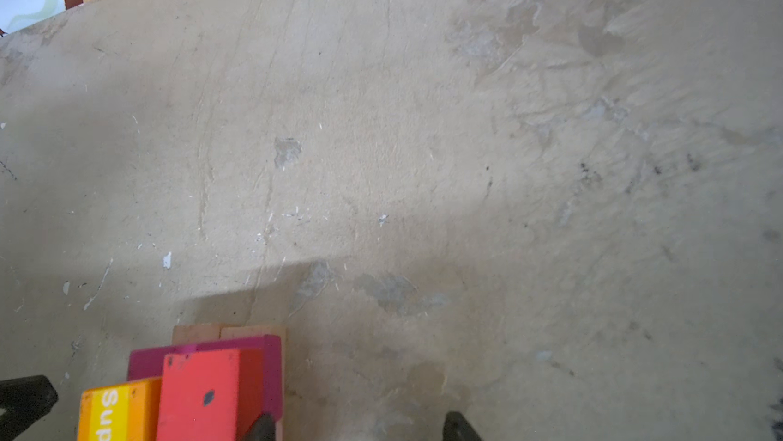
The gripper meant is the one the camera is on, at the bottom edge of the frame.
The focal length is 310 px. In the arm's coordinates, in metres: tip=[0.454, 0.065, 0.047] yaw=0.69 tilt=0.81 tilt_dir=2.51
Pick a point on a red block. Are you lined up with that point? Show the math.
Red block: pixel (198, 424)
Going straight down, the gripper lands at: (375, 414)
Gap right in the image ≈ -0.046 m
Gap up in the image ≈ 0.002 m
Image right, in the arm's axes = (cos(yaw), sin(yaw)) = (cos(0.69), sin(0.69)) = (0.771, 0.637)
Image up, in the arm's axes = (-sin(yaw), cos(yaw)) = (-0.637, 0.771)
Move = gap right · image right + gap up · image up = -0.046 · (0.771, 0.637) + 0.002 · (-0.637, 0.771) = (-0.037, -0.028) m
Target = tip + move = (0.454, 0.065) + (-0.037, -0.028) = (0.417, 0.037) m
Distance to move = √((-0.037)² + (-0.028)²) = 0.046 m
Lined up (within 0.02 m)? 0.046 ≥ 0.02, so no
